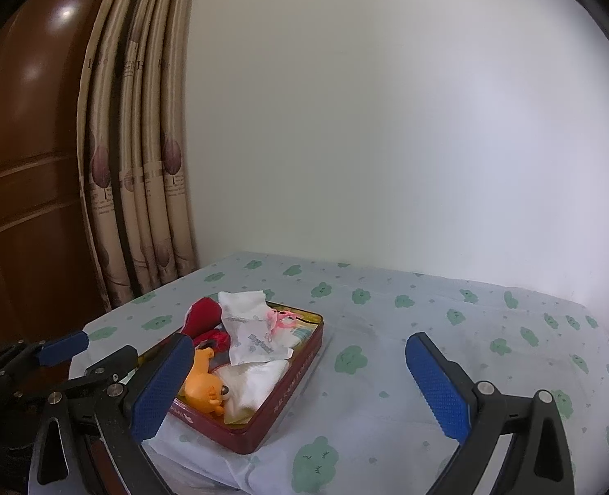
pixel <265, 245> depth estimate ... 82.9 centimeters
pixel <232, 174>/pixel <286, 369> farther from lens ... pixel <232, 174>
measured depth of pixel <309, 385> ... 29.2 centimeters
